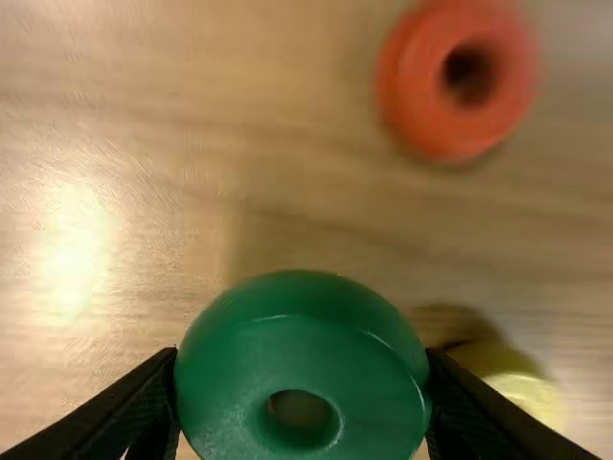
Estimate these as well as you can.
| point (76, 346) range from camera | 12.4cm |
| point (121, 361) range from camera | 12.7cm |
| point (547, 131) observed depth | 12.9cm |
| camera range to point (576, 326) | 14.9cm |
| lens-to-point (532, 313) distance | 14.5cm |
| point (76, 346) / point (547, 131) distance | 17.8cm |
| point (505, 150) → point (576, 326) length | 8.1cm |
